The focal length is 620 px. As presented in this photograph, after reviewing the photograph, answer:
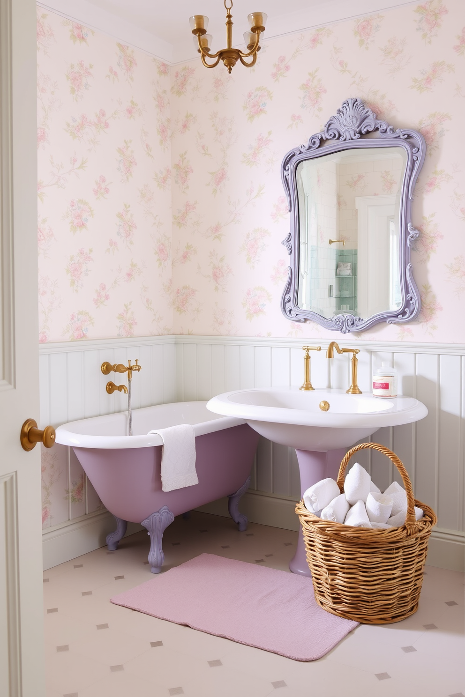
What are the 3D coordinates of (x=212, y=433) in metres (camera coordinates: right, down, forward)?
(-0.09, 0.41, 2.94)

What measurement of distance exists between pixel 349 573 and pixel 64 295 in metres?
1.80

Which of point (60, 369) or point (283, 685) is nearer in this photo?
point (283, 685)

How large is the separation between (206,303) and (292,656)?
203 cm

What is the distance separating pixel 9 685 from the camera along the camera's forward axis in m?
1.24

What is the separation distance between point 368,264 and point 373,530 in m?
1.32

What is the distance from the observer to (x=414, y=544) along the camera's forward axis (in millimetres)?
2254

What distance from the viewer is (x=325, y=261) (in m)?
3.12

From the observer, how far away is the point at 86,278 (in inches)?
122

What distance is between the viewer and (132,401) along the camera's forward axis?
341 centimetres

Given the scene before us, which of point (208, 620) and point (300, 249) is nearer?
point (208, 620)

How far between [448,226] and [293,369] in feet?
3.41

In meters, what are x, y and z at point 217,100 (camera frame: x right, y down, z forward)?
(-0.09, -1.39, 3.46)

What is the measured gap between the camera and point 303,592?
2.52 m

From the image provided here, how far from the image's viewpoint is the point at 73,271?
304 centimetres

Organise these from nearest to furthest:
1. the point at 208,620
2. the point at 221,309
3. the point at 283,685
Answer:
1. the point at 283,685
2. the point at 208,620
3. the point at 221,309

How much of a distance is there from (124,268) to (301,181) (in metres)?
1.04

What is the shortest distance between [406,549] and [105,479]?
1.26 metres

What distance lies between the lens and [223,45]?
133 inches

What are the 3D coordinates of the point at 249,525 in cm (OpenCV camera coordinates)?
(9, 97, 339)

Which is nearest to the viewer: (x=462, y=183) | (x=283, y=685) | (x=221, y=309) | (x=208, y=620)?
(x=283, y=685)

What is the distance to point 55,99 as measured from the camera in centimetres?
289

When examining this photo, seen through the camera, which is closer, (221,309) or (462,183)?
(462,183)
